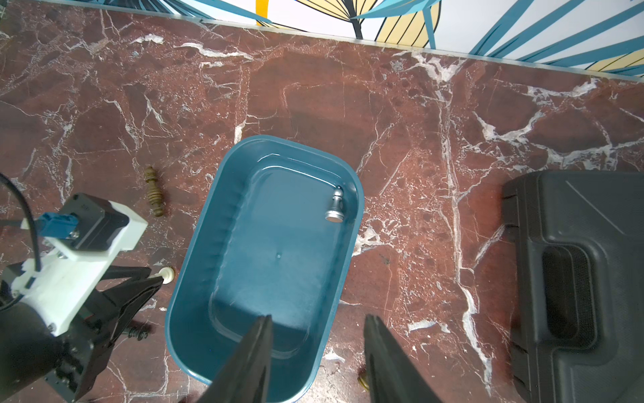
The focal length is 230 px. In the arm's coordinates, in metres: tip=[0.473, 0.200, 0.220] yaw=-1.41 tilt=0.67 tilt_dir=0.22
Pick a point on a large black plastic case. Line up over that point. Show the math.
Large black plastic case: pixel (573, 216)
Spot straight below the gripper: (324, 274)
Error right in the image ≈ 0.246 m
Error up in the image ≈ 0.060 m
Image right, in the arm's axes = (cos(yaw), sin(yaw)) = (cos(-1.41), sin(-1.41)) = (0.160, -0.987)
Image up, in the arm's axes = (-sin(yaw), cos(yaw)) = (0.987, 0.160)
Move = error right × image right + error up × image up = 0.246 × (0.160, -0.987) + 0.060 × (0.987, 0.160) = (0.099, -0.233) m
Target = tip + move = (0.473, 0.200) + (0.099, -0.233) = (0.572, -0.033) m
Distance to move = √(0.099² + (-0.233)²) = 0.253 m
Lined up before the move (within 0.02 m)? 0.253 ≥ 0.02, so no
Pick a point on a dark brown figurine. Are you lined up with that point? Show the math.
Dark brown figurine: pixel (155, 195)
Spot straight below the gripper: (324, 274)
Error right in the image ≈ -0.232 m
Error up in the image ≈ 0.094 m
Image right, in the arm's axes = (cos(yaw), sin(yaw)) = (cos(-1.41), sin(-1.41)) = (0.160, -0.987)
Image up, in the arm's axes = (-sin(yaw), cos(yaw)) = (0.987, 0.160)
Move = error right × image right + error up × image up = -0.232 × (0.160, -0.987) + 0.094 × (0.987, 0.160) = (0.056, 0.244) m
Target = tip + move = (0.473, 0.200) + (0.056, 0.244) = (0.529, 0.444) m
Distance to move = √(0.056² + 0.244²) = 0.250 m
Lined up (within 0.02 m)? 0.250 ≥ 0.02, so no
